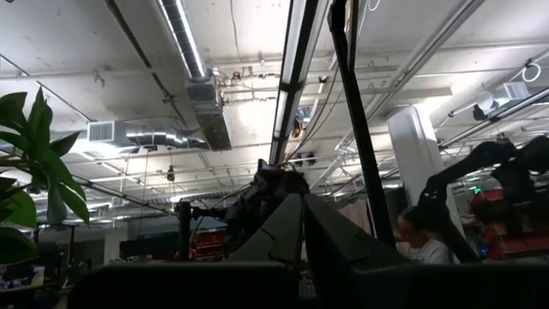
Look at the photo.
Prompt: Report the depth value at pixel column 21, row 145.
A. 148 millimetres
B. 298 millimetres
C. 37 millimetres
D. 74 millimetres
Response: A

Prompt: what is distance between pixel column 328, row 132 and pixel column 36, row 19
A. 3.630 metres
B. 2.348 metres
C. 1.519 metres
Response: A

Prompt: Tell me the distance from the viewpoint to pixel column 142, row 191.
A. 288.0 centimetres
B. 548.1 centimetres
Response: B

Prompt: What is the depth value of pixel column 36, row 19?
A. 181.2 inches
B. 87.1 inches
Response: B

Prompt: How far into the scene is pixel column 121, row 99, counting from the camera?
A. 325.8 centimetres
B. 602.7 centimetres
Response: A

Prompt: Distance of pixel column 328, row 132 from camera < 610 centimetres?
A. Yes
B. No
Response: A

